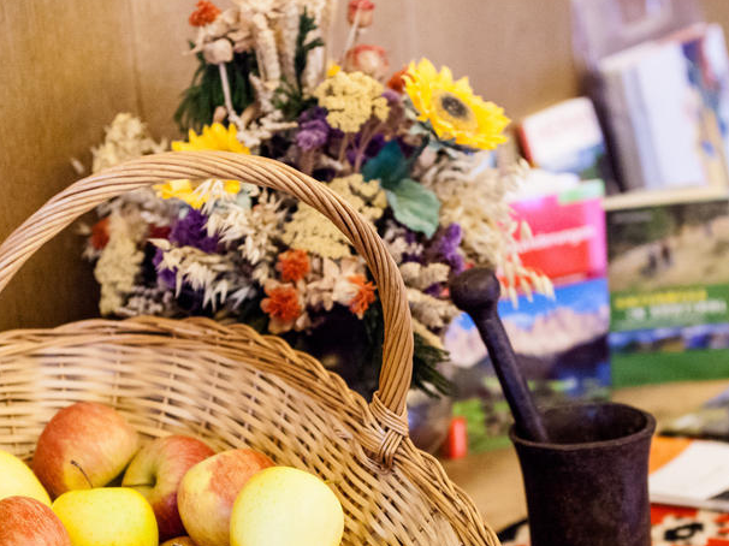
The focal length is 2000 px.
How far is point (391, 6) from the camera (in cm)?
193.4
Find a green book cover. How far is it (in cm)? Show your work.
Location: (671, 288)
Edges: (669, 191), (671, 379)
Size in the image = sqrt((671 - 669)^2 + (379 - 191)^2) = 188 px
Real size ≈ 18.3 cm
Distance from the camera = focal length * real size / size in the image = 2000 * 18.3 / 188 = 194.7 cm
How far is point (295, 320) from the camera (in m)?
1.524
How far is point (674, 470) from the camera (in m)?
1.758
